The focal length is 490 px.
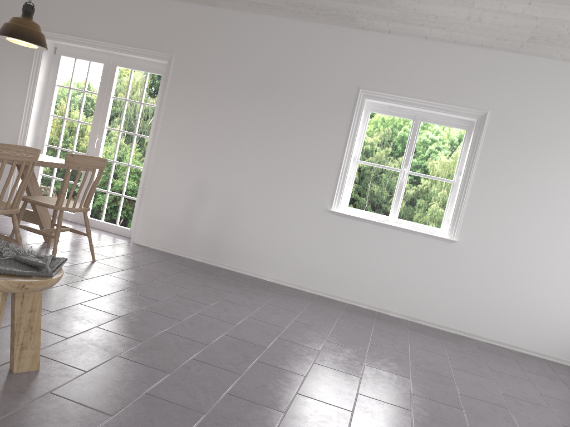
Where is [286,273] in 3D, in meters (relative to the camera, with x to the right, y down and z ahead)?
(0.01, 0.62, 5.03)

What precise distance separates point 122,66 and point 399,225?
3.56 m

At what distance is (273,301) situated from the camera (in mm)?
4306

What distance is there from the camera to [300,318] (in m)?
3.98

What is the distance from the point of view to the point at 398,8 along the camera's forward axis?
448 cm

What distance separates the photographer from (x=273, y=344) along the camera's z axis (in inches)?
128

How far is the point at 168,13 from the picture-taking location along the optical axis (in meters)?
5.27

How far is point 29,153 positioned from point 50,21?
121 inches

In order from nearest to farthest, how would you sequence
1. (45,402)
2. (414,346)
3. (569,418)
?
(45,402), (569,418), (414,346)

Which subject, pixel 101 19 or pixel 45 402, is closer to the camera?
pixel 45 402

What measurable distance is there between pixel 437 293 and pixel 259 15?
10.8 ft

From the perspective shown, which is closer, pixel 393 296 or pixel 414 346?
pixel 414 346

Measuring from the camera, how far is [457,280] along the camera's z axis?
4644mm

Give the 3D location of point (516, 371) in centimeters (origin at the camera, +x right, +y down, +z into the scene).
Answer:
(183, 125, 390)

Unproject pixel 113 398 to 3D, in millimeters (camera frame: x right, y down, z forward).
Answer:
(-737, 796, 2124)

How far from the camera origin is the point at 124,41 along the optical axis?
17.7ft

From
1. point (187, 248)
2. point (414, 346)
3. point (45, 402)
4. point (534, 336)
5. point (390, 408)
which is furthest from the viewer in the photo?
point (187, 248)

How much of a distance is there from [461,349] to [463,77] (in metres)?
2.46

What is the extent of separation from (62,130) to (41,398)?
452 cm

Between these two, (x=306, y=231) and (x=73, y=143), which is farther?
(x=73, y=143)

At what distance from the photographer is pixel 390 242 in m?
4.78

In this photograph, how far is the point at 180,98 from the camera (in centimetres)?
526

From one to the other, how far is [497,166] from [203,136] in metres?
2.92
